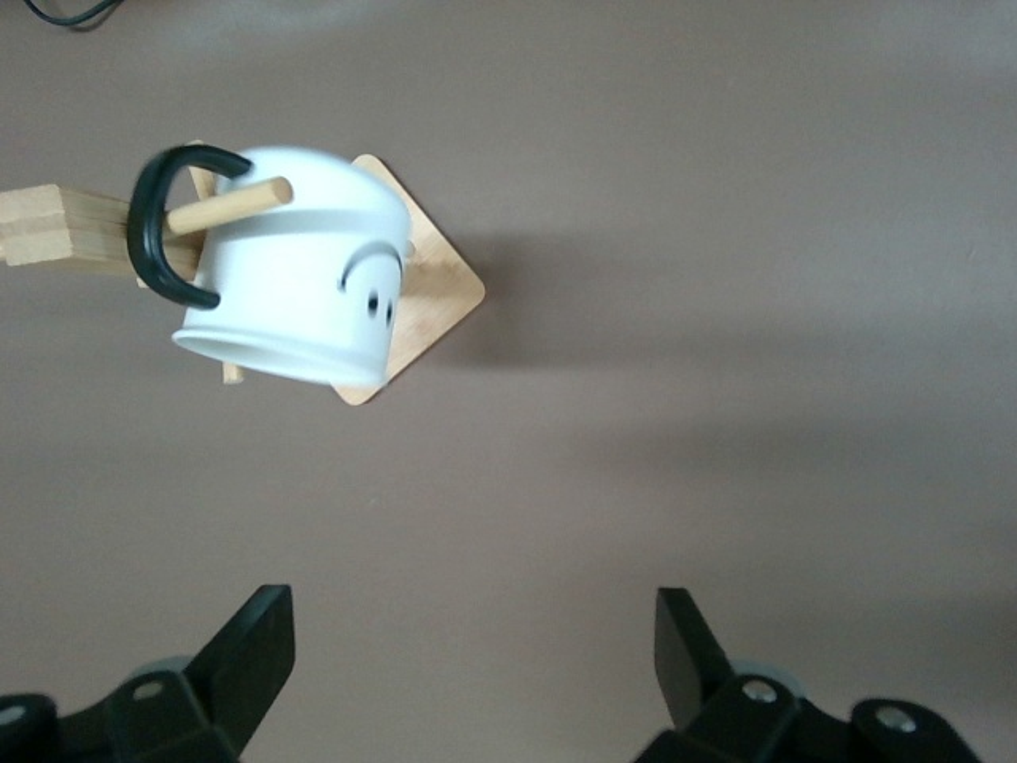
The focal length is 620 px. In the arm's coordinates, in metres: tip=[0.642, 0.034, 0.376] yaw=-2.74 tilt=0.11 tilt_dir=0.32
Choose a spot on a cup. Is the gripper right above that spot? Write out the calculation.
Cup: at (294, 269)
Going straight down, the gripper lands at: (548, 424)
Offset right in the picture ≈ -0.083 m
Offset up in the picture ≈ 0.104 m
Picture right, in the arm's axes = (cos(yaw), sin(yaw)) = (cos(-2.74), sin(-2.74)) = (-0.920, -0.391)
Picture up, in the arm's axes = (-sin(yaw), cos(yaw)) = (0.391, -0.920)
Move = offset right * picture right + offset up * picture up = -0.083 * (-0.920, -0.391) + 0.104 * (0.391, -0.920) = (0.117, -0.063) m
New position = tip + move = (0.642, 0.034) + (0.117, -0.063) = (0.759, -0.029) m
Distance to move = sqrt(0.117^2 + (-0.063)^2) = 0.133 m
Lined up (within 0.02 m)? 0.133 >= 0.02, so no
